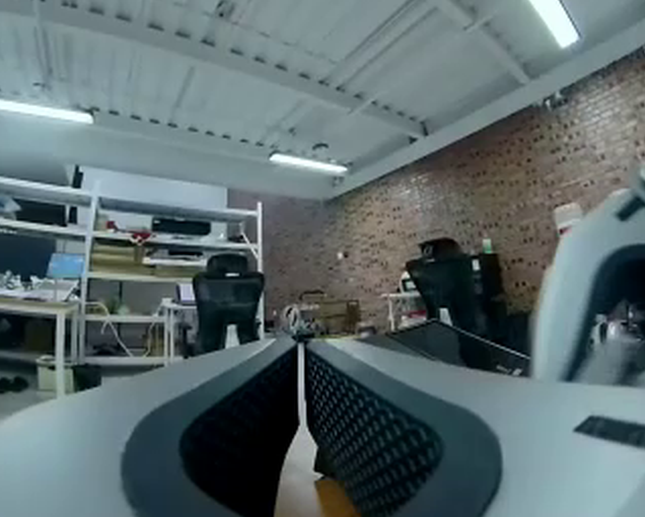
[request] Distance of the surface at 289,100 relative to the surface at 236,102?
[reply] 0.64 m
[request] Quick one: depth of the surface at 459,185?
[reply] 3.73 m
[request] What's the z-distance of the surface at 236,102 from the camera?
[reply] 3.20 m
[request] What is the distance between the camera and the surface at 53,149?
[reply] 3.14 m
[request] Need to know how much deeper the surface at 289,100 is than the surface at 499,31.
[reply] 1.01 m
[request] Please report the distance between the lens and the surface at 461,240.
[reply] 3.74 m
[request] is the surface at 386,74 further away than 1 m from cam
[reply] yes
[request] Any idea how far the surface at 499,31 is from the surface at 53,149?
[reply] 5.62 m
